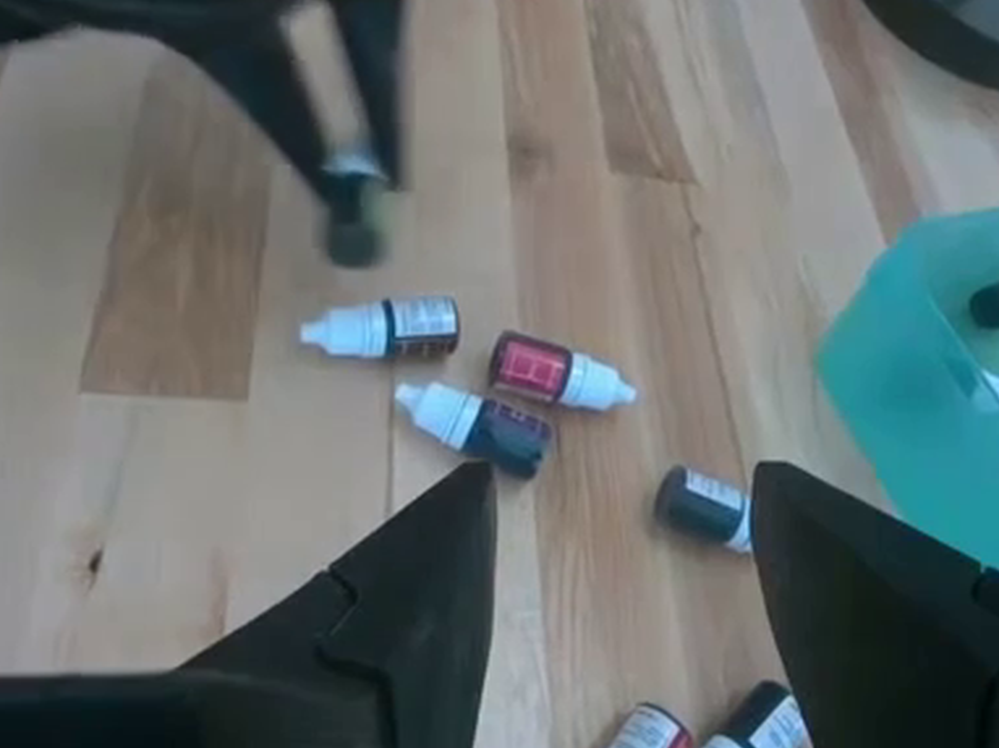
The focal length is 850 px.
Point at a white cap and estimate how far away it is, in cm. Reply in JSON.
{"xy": [440, 406], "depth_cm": 25.6}
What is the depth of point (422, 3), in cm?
36.8
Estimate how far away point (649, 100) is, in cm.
38.1
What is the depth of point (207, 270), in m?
0.272
